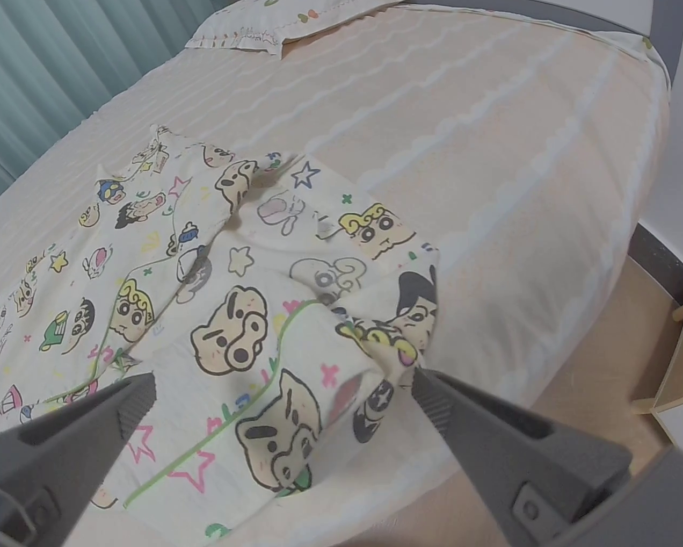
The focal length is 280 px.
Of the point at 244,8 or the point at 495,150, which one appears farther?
the point at 244,8

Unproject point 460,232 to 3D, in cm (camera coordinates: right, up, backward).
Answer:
(7.2, 2.3, -16.4)

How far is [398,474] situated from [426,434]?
0.022 meters

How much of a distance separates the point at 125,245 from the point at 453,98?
0.345 meters

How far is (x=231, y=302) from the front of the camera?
5.52 inches

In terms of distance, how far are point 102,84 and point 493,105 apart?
5.481ft

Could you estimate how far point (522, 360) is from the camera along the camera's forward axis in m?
0.129

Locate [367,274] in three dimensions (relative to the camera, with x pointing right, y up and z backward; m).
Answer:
(0.014, -0.001, -0.156)

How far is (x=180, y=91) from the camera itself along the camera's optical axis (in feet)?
1.506

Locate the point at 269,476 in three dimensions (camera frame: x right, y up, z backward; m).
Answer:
(-0.024, -0.080, -0.093)

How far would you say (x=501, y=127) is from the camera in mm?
206

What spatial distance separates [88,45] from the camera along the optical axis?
690 mm

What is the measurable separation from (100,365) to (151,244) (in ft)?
0.351

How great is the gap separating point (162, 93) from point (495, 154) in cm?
72.9

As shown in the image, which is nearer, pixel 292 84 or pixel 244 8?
pixel 292 84

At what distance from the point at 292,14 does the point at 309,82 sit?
0.821 feet

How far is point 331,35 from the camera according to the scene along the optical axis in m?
0.428

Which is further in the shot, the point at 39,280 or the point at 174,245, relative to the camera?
the point at 39,280

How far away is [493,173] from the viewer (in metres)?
0.182

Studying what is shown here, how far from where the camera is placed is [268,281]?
0.143m

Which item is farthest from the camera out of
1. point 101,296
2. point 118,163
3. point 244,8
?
point 244,8

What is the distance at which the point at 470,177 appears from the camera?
0.604ft

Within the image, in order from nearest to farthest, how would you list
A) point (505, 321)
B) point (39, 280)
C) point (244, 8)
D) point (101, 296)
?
1. point (505, 321)
2. point (101, 296)
3. point (39, 280)
4. point (244, 8)
